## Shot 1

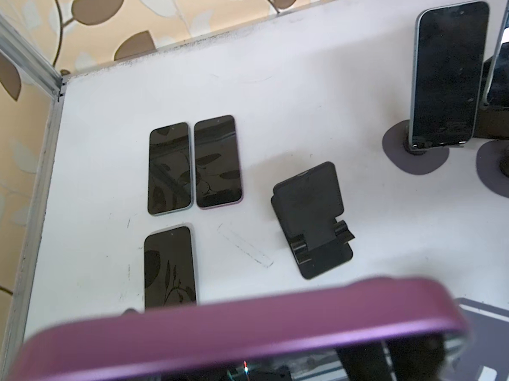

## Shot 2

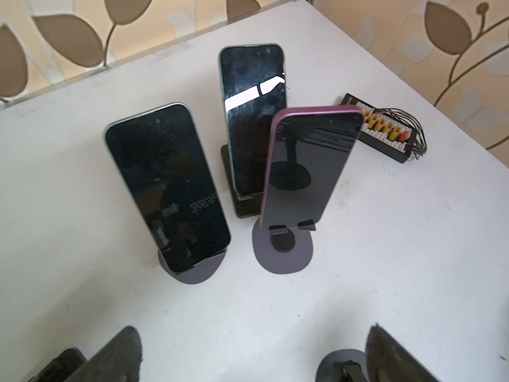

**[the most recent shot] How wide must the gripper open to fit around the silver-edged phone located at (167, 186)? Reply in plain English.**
Around 0.070 m across.

